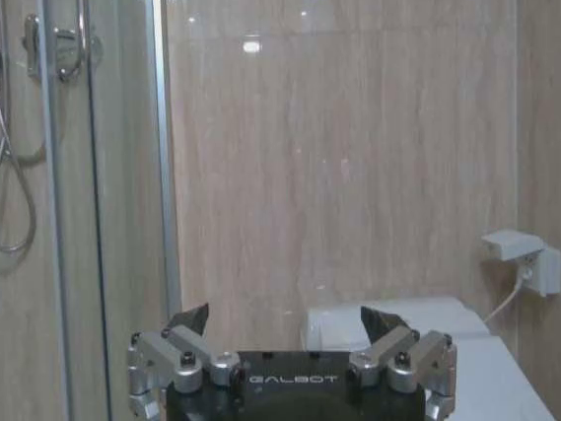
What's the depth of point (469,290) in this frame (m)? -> 0.964 m
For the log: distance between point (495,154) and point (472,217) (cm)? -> 15.8 cm
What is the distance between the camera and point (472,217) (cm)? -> 97.0 cm
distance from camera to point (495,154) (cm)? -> 97.0 cm
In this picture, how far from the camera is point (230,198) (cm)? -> 97.8 cm
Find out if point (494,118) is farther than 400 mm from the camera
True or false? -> True
